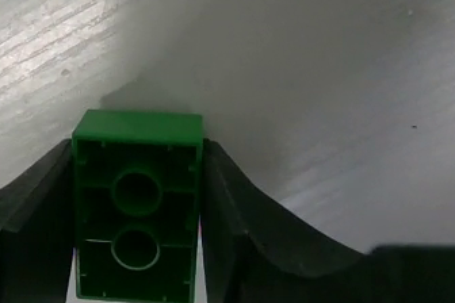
Q: From the camera, how far is the dark green lego at (137, 226) (cm)? Format: JSON
A: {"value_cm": 13.1}
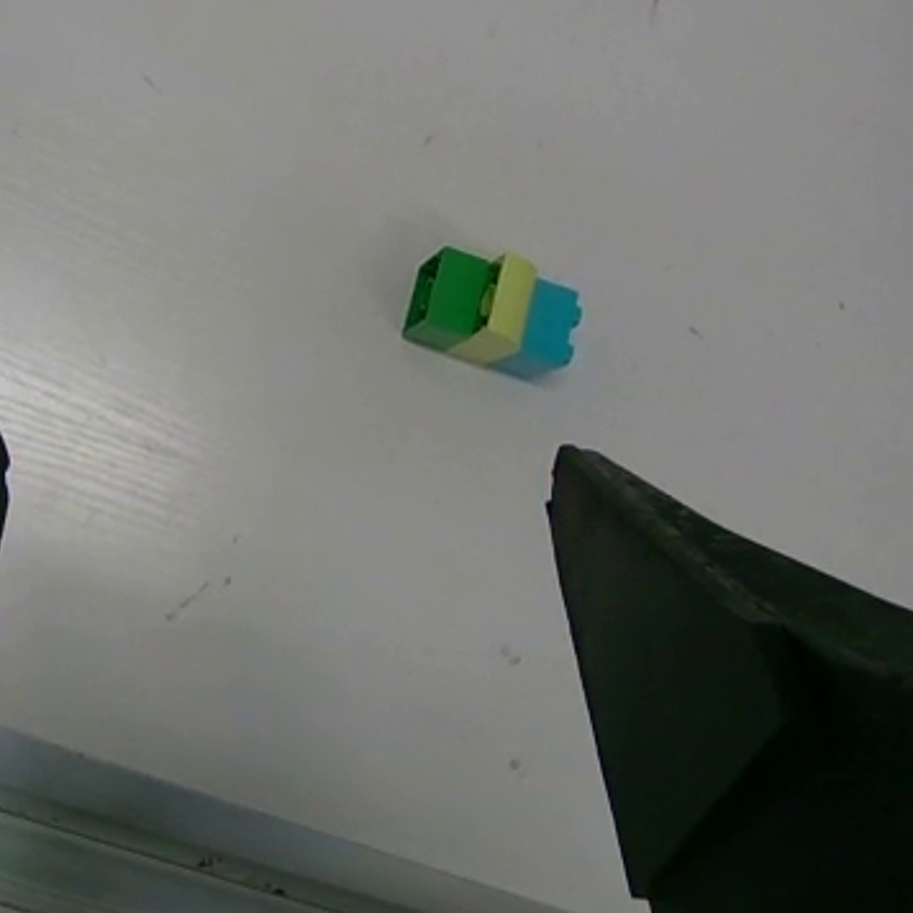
Q: From the camera, how far is the metal rail at (265, 855) (cm)? Format: JSON
A: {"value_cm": 36.5}
